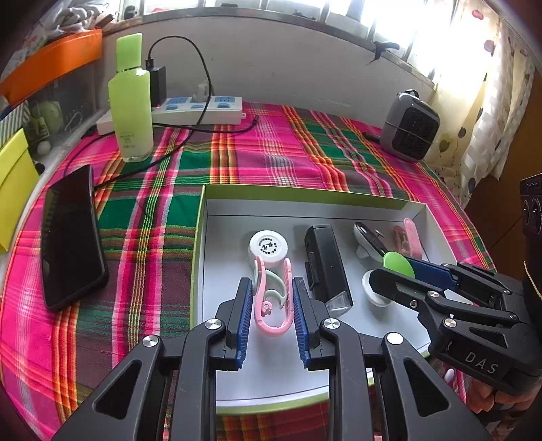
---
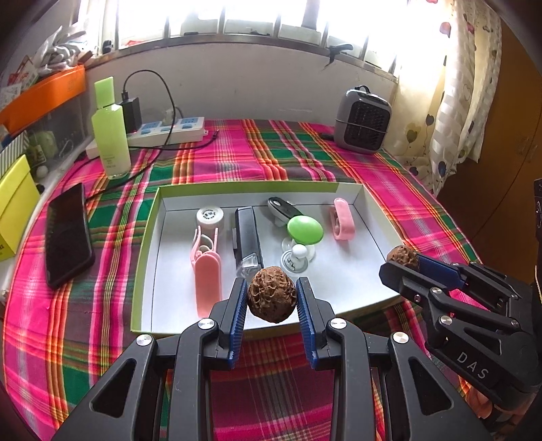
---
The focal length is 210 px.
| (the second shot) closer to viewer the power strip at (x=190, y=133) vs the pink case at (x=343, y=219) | pink case |
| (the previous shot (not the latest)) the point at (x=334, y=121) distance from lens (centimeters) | 38 |
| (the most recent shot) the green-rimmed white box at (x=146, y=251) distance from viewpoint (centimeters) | 15 |
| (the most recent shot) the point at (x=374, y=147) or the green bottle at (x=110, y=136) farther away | point at (x=374, y=147) |
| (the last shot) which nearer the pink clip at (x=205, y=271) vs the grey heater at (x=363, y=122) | pink clip |
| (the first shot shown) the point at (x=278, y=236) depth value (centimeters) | 15 |
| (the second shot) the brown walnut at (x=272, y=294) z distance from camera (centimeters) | 10 |
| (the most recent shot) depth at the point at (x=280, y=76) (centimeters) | 44 |
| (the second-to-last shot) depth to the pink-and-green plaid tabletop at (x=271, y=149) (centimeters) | 26 |
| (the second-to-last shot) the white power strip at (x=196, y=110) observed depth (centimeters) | 26 |
